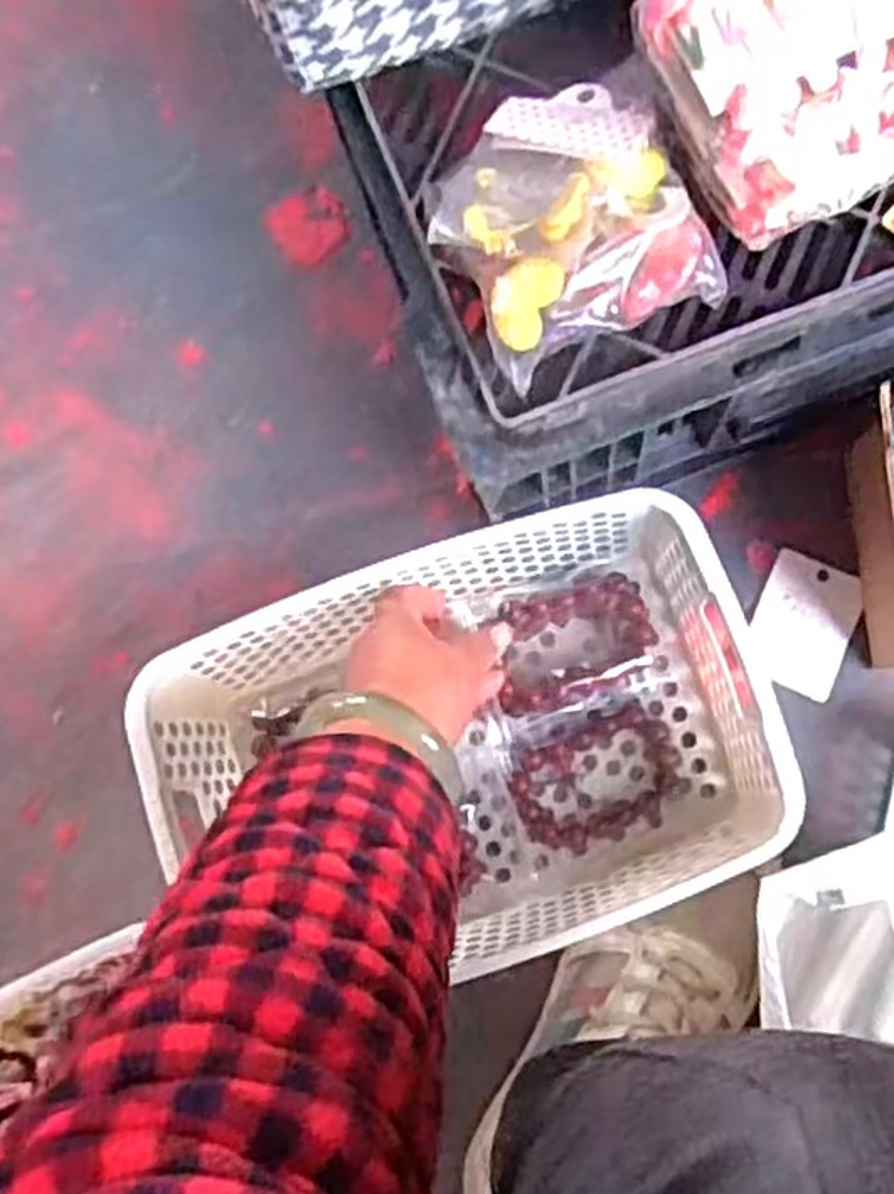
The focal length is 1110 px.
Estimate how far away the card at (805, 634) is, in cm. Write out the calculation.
Edge pixels: (831, 565), (780, 687)
Physical size ≈ 7.5 cm
Size in the image = √((831 − 780)² + (687 − 565)²) = 132 px
Depth = focal length × physical size ÷ size in the image = 1110 × 7.5 ÷ 132 = 63.1 cm
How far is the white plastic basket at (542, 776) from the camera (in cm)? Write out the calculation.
Edge pixels: (158, 862), (751, 651)
Physical size ≈ 32.5 cm
Size in the image = √((751 − 158)² + (862 − 651)²) = 629 px
Depth = focal length × physical size ÷ size in the image = 1110 × 32.5 ÷ 629 = 57.4 cm
